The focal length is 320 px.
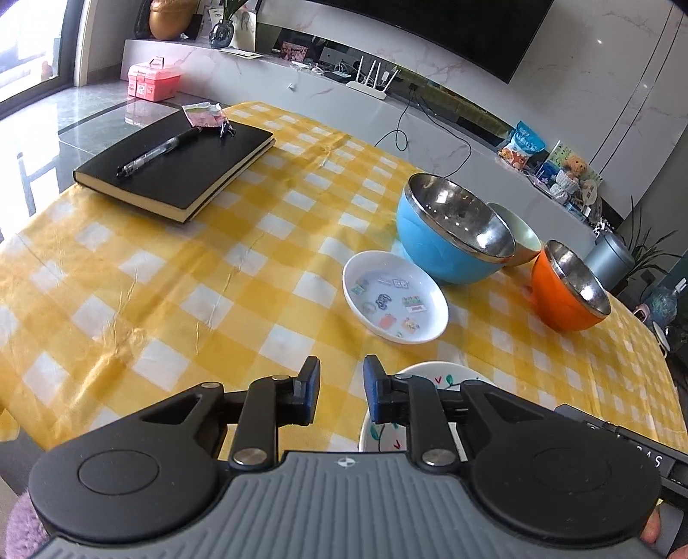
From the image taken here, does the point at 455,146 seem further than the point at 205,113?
Yes

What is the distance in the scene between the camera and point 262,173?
33.6cm

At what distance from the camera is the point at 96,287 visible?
0.174 metres

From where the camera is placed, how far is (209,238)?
0.798 ft

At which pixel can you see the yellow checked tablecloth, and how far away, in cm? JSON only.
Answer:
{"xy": [215, 280], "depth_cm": 21.9}

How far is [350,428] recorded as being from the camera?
181mm

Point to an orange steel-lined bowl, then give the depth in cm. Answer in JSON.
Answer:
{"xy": [567, 301], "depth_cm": 29.3}

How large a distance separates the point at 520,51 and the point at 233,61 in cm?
140.2

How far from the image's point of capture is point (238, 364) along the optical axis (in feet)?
0.605

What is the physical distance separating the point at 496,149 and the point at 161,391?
1791mm

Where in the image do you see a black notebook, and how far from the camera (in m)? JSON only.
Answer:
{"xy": [176, 168], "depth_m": 0.253}

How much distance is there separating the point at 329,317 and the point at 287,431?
0.091 m

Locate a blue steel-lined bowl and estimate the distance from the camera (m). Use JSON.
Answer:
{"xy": [447, 254], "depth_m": 0.255}

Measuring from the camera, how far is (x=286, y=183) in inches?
13.26

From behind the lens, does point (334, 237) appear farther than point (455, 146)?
No

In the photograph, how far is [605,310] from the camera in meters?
0.302

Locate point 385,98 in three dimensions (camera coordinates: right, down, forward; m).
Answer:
(0.189, -0.880, 1.304)

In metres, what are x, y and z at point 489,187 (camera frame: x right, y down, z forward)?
(0.702, -0.482, 1.388)

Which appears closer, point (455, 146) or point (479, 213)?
point (479, 213)

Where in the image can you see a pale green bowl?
(522, 241)

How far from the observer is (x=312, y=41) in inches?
52.99

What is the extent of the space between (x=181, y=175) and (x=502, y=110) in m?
1.656
